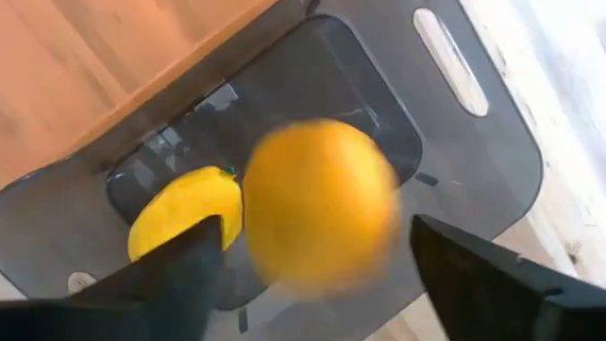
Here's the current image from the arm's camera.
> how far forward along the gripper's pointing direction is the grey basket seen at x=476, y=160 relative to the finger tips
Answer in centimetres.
12.6 centimeters
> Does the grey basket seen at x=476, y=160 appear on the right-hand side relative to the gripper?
yes
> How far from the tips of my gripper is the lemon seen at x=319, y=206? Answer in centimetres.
1.6 centimeters
